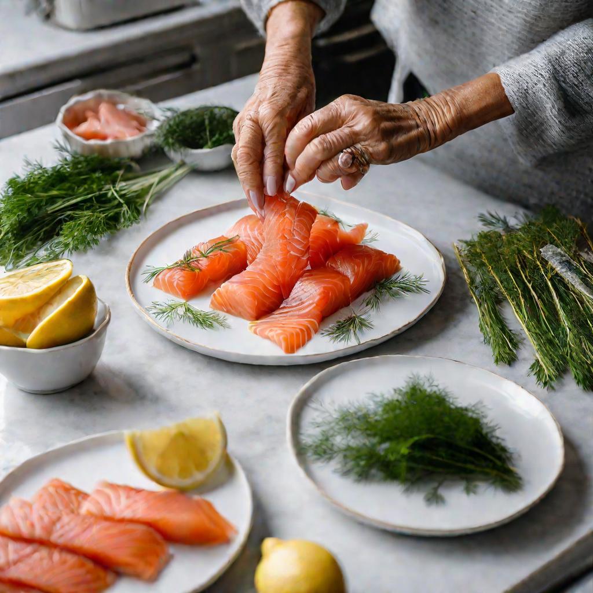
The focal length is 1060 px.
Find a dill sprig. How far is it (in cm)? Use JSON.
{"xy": [413, 441], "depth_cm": 76.9}
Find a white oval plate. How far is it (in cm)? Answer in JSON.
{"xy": [240, 329], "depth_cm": 92.2}
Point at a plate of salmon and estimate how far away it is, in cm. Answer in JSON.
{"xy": [285, 279], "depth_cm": 95.7}
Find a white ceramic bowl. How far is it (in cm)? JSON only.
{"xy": [109, 145], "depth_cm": 114.8}
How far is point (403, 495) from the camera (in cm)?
77.1
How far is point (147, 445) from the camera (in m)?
0.755
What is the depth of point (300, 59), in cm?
107.5
